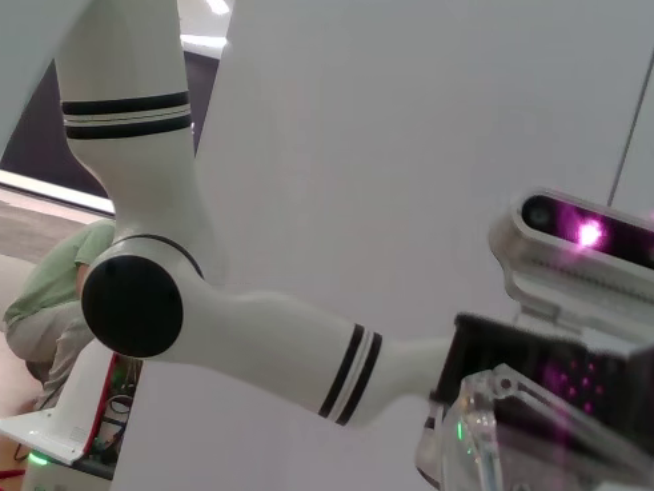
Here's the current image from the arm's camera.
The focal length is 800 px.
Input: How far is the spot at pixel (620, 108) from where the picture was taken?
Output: 72.5 centimetres.
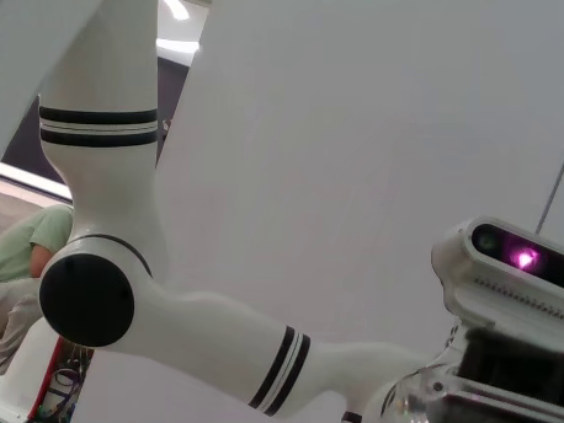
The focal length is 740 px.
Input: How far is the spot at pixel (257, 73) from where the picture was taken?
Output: 77.6 centimetres.
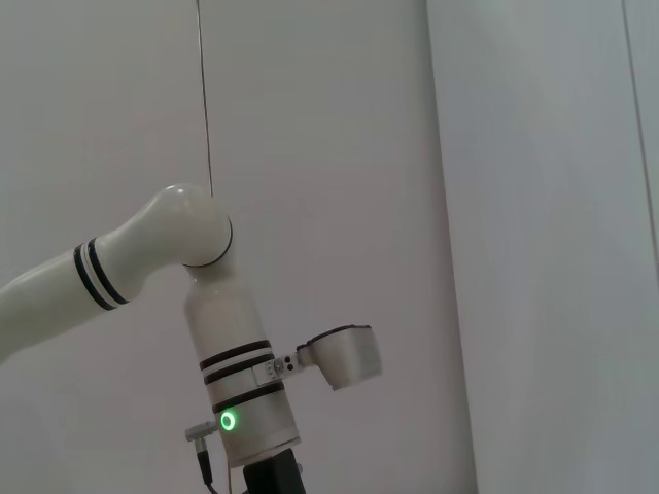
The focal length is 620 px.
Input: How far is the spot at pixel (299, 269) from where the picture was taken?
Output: 91.1 centimetres.
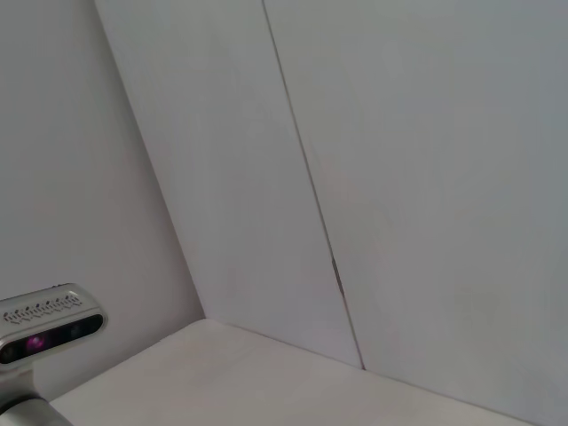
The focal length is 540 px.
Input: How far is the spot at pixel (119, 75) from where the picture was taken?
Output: 88.9 centimetres.
